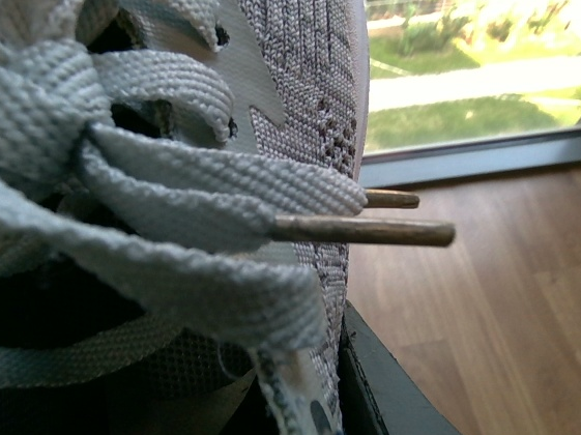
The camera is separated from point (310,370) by 6 cm.
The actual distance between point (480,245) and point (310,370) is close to 90 cm.
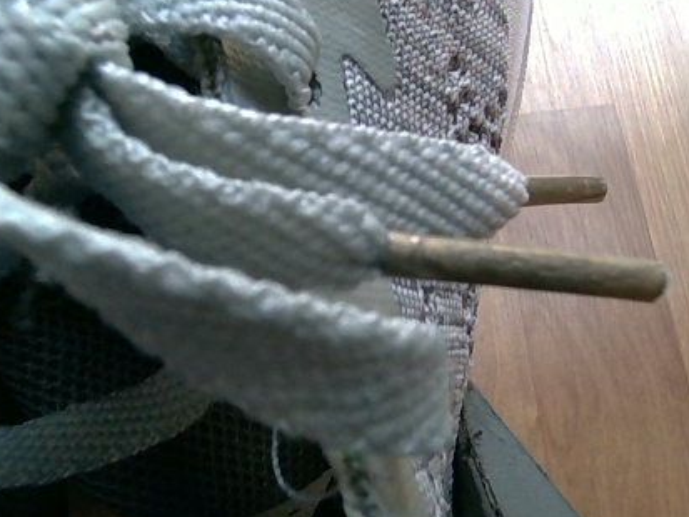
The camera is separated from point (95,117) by 6 cm.
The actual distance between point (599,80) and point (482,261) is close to 58 cm.
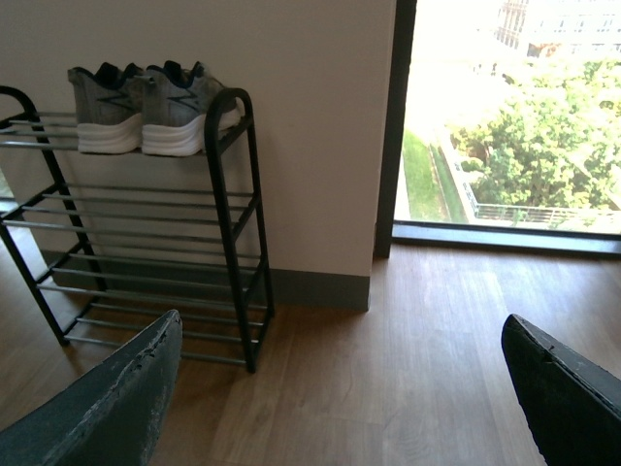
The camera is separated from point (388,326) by 92 cm.
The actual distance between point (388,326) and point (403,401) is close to 20 cm.
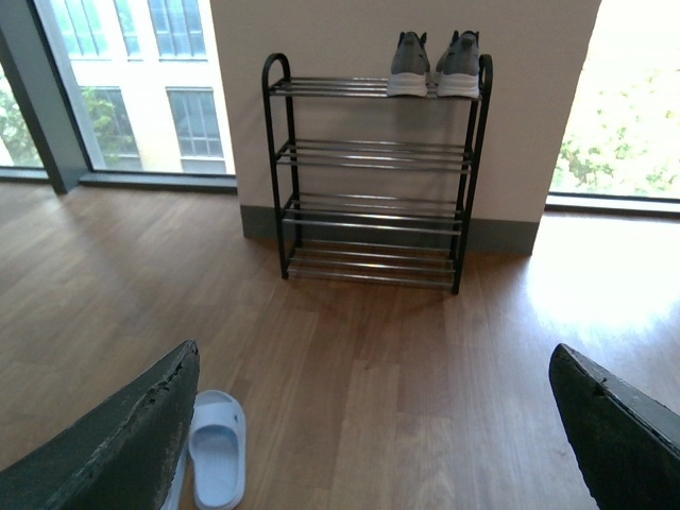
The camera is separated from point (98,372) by 82 cm.
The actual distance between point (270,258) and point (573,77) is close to 86 cm.
